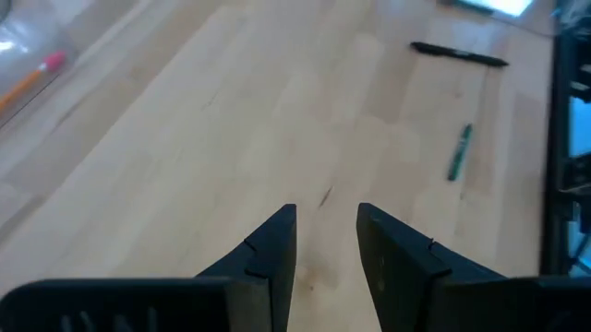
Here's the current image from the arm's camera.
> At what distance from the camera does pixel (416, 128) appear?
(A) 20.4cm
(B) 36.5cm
B
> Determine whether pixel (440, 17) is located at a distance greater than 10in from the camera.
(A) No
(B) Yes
B
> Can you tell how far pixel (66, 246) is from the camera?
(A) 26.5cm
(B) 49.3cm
A
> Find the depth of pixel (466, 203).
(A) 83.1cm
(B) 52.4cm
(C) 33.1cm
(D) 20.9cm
C
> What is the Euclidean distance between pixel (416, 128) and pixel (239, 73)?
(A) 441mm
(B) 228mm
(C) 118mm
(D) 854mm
B
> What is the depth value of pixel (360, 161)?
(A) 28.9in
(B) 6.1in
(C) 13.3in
C
